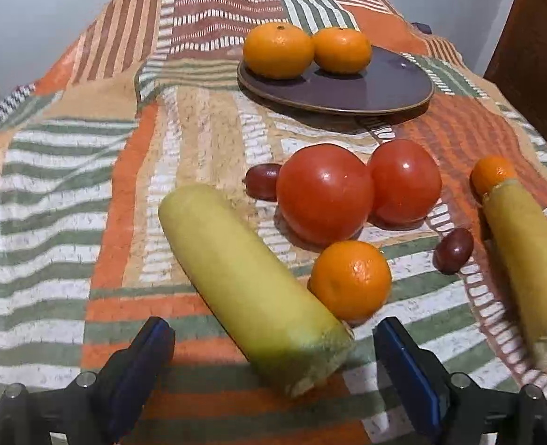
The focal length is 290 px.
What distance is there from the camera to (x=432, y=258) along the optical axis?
0.136 metres

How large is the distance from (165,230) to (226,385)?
0.078 meters

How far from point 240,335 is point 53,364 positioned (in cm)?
9.8

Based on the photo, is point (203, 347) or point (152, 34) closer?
point (203, 347)

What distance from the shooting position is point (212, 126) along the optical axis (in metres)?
0.200

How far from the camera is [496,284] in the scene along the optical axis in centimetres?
12.1

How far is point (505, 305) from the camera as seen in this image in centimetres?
11.1

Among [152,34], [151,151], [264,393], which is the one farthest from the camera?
[152,34]

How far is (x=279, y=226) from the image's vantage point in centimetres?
15.3

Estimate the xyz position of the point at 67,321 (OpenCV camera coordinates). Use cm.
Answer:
(-10.4, 4.8, 11.2)

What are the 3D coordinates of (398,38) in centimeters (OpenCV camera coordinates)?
(19.5, -29.3, 35.7)

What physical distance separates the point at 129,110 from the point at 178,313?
214 millimetres

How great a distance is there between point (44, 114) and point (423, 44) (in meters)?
0.533

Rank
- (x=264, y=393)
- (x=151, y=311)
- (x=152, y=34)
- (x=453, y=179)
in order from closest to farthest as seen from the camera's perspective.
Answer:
(x=264, y=393) < (x=151, y=311) < (x=453, y=179) < (x=152, y=34)

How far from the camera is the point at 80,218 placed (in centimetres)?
15.5

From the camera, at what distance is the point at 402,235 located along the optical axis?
146mm

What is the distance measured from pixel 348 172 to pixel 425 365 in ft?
0.278

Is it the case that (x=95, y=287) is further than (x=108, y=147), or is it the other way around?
(x=108, y=147)

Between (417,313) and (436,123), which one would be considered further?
(436,123)

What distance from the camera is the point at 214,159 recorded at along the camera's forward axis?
0.185 m

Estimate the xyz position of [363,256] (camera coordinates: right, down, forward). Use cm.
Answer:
(3.5, 1.3, 10.8)

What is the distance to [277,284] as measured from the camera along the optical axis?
10.5 centimetres

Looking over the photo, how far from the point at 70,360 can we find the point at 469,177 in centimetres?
26.8
